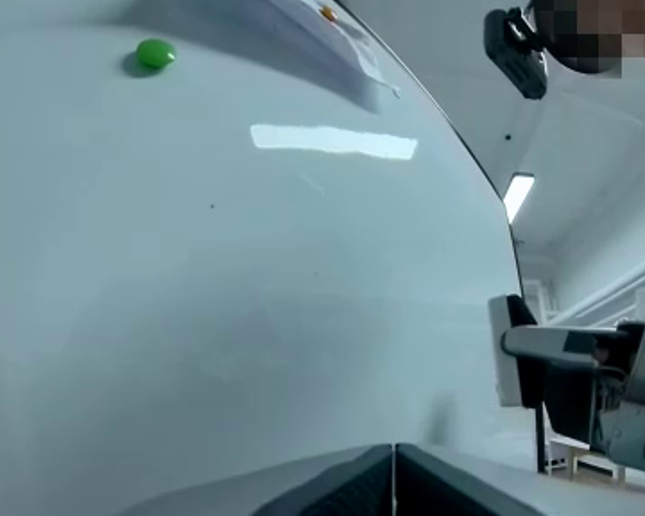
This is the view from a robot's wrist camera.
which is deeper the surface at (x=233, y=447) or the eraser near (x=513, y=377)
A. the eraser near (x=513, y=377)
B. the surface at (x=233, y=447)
A. the eraser near (x=513, y=377)
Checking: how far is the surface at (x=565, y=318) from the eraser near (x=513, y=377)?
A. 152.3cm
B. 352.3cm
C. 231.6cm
B. 352.3cm
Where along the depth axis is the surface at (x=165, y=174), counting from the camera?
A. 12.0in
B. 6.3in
B. 6.3in
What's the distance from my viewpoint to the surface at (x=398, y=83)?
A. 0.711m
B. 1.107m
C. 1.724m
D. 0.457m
D. 0.457m
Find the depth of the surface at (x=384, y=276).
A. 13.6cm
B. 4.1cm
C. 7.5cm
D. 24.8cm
D. 24.8cm
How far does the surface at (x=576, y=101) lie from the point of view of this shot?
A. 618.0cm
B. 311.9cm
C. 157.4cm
C. 157.4cm
